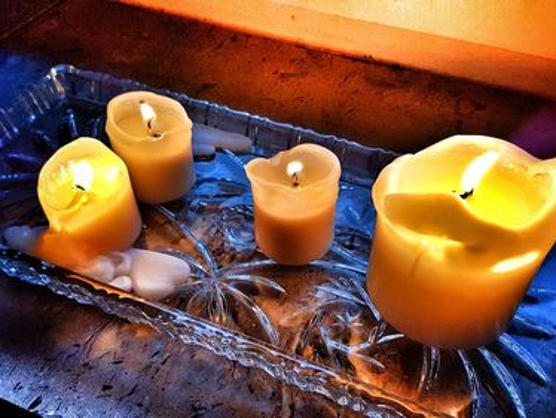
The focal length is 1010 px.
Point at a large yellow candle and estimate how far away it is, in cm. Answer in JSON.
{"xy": [461, 237], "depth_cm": 38.4}
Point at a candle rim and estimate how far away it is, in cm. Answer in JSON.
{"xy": [503, 150], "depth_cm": 41.8}
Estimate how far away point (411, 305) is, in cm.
41.8
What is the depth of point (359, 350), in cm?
43.4
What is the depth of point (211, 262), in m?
0.472
